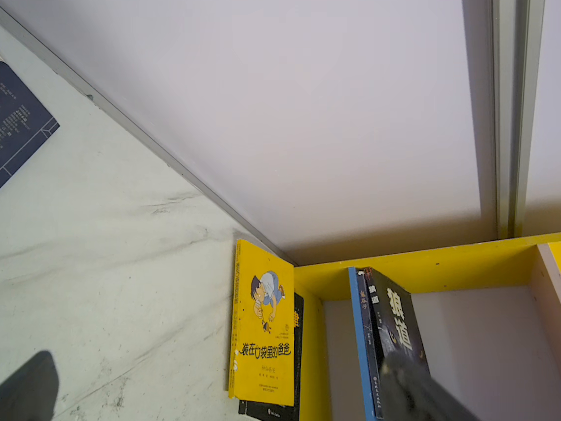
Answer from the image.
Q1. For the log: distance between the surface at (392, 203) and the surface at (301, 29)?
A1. 0.358 metres

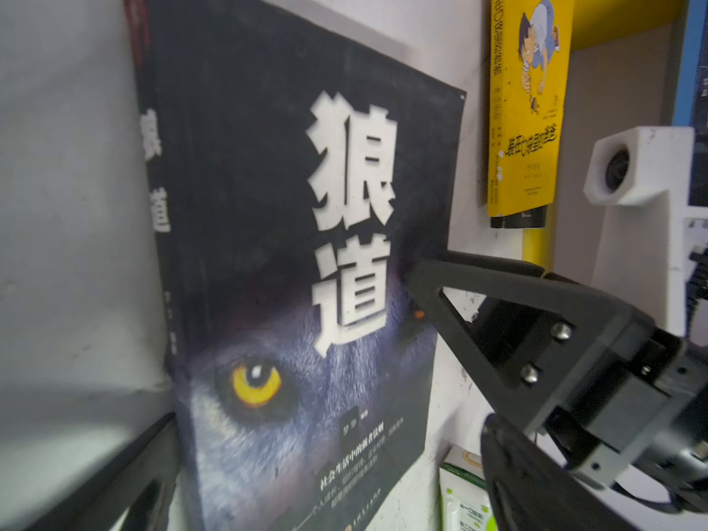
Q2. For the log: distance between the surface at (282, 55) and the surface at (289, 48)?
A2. 0.004 metres

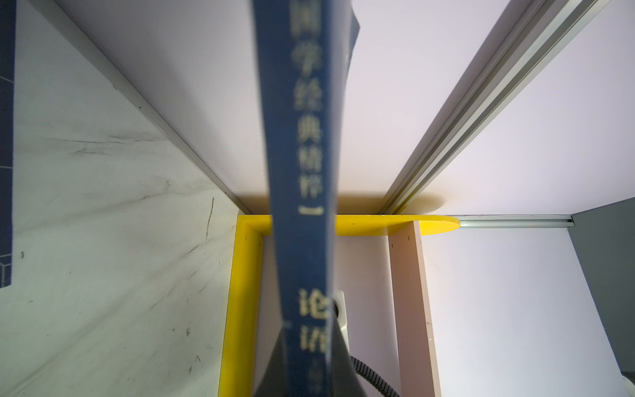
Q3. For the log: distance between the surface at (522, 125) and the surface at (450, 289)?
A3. 0.504 metres

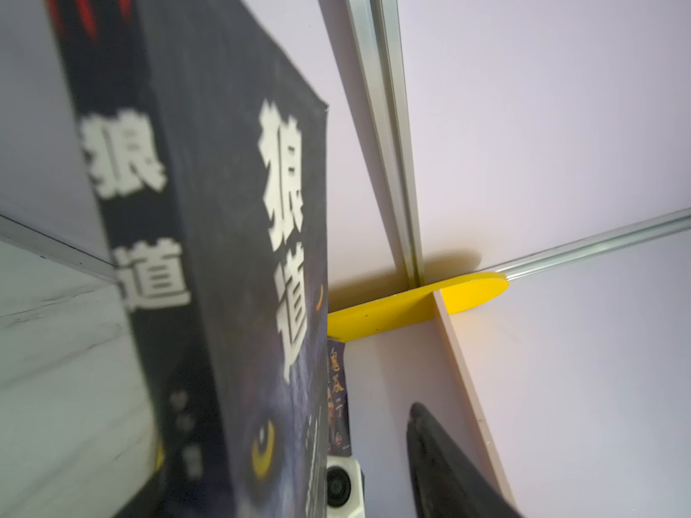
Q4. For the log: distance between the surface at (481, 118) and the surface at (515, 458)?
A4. 0.583 metres

